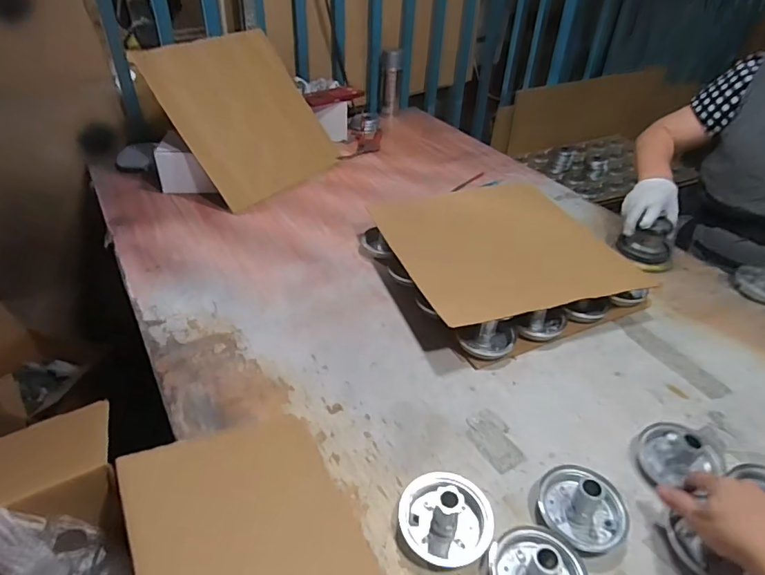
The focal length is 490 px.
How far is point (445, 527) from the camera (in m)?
0.48
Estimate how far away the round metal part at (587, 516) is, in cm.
52.4
